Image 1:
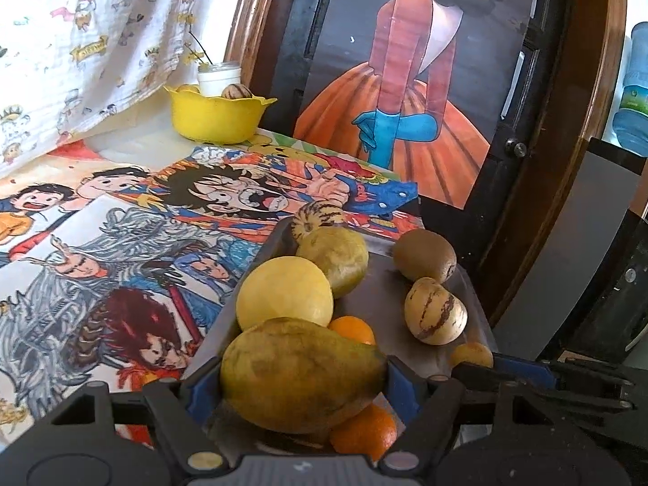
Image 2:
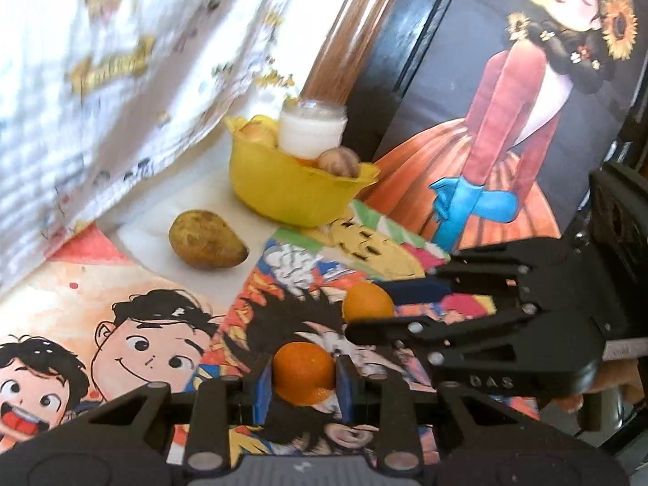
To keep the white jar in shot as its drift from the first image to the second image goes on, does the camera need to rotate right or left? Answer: right
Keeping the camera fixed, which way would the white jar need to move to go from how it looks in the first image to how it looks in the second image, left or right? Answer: right
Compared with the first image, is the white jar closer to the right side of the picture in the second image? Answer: yes
